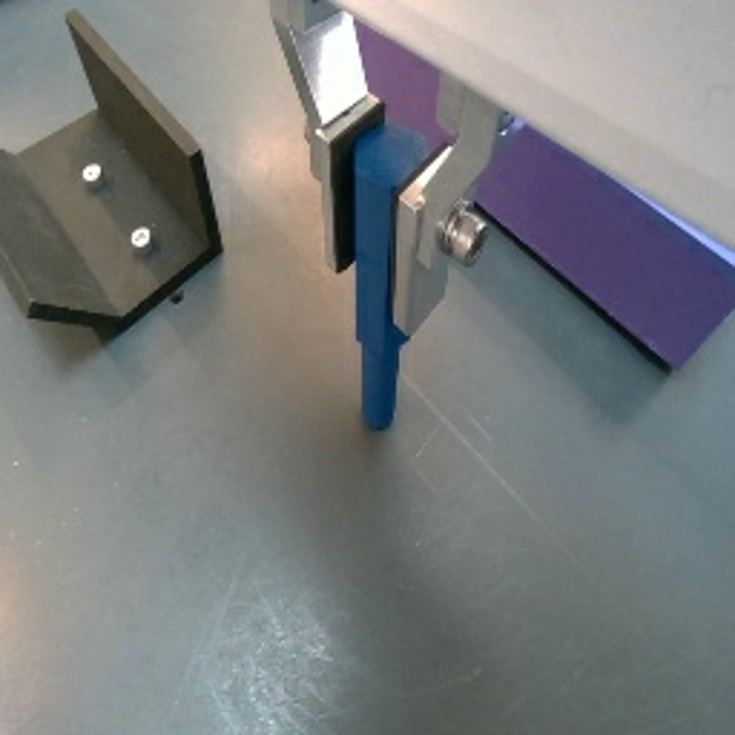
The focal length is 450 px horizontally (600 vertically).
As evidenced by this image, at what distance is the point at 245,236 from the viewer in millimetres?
244

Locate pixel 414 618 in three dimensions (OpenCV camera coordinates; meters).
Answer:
(0.021, 0.071, 0.168)

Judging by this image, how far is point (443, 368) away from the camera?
0.702 feet

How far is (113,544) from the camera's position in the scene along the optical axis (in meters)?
0.175

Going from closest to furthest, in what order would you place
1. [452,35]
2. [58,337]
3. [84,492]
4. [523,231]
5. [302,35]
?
[452,35] < [302,35] < [84,492] < [58,337] < [523,231]

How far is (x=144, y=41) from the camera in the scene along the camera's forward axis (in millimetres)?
316

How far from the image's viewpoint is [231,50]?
0.316 m

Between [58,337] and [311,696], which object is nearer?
[311,696]

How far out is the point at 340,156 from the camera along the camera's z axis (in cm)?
13.0

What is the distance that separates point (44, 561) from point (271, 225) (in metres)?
0.156

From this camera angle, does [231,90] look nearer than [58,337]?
No

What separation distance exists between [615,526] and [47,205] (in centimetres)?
30.2

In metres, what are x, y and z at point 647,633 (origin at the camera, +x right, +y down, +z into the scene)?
(0.110, 0.076, 0.169)

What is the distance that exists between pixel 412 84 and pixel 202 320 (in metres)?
0.150

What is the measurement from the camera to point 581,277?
22.7cm

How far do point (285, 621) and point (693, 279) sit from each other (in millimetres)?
196

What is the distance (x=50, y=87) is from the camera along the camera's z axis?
29.2 centimetres

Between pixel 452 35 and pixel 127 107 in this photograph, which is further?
pixel 127 107

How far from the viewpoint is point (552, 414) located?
206 millimetres

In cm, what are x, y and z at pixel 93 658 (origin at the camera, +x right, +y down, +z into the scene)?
(-9.5, 7.8, 15.9)

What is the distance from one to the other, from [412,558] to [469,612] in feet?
0.085

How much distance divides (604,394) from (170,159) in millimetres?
223

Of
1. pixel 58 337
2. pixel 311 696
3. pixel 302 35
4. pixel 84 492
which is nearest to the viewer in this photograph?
pixel 302 35
